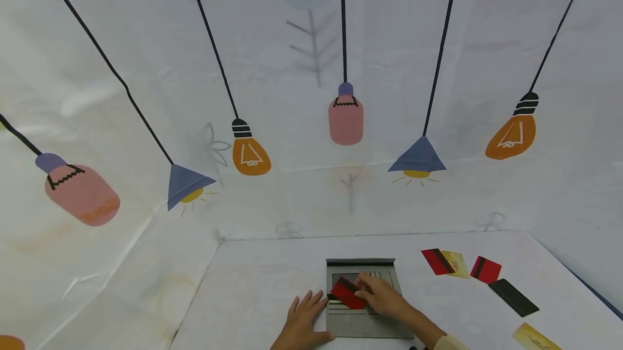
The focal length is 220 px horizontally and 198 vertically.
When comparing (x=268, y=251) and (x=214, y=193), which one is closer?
(x=214, y=193)

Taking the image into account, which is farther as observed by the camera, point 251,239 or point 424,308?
point 251,239

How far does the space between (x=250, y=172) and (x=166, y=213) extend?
0.750 feet

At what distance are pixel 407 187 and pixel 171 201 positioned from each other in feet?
2.021

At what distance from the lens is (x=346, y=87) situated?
45.7cm

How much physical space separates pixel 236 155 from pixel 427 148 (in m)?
0.471

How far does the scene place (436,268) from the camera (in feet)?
2.012

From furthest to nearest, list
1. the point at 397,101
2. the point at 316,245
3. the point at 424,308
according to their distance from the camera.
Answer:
the point at 316,245, the point at 424,308, the point at 397,101

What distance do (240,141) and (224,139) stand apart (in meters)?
0.043

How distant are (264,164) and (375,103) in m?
0.308

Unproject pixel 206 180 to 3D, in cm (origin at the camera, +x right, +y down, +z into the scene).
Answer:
(-29.2, 1.3, 61.8)

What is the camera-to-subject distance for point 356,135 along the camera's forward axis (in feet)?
1.693

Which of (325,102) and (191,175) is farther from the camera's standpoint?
(191,175)

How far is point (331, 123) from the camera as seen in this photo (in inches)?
19.82

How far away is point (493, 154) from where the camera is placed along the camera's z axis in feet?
1.739

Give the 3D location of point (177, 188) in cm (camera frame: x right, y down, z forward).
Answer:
(-34.1, 3.6, 56.7)

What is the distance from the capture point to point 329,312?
54.5 cm

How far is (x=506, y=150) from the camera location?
1.732ft

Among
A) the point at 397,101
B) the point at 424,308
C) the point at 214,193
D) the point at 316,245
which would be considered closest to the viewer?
the point at 397,101

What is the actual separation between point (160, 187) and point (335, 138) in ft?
1.422

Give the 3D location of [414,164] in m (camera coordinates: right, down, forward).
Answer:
(0.261, -0.032, 0.562)

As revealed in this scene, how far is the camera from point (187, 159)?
21.94 inches

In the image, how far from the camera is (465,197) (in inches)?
24.37
